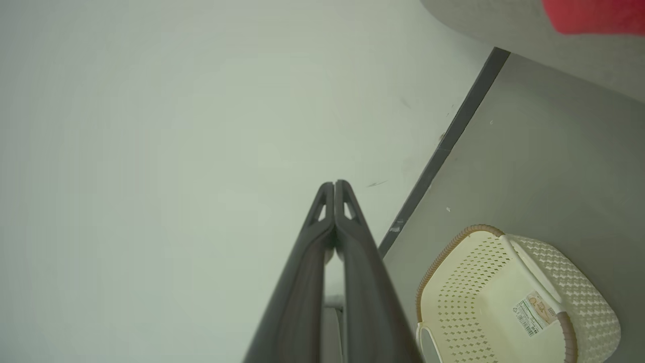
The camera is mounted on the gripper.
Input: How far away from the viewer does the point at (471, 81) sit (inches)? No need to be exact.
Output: Approximately 21in.
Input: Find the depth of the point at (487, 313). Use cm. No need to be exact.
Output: Approximately 51cm.
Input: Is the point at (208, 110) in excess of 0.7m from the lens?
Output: Nope.
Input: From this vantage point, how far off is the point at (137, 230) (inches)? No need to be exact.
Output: Approximately 28in.
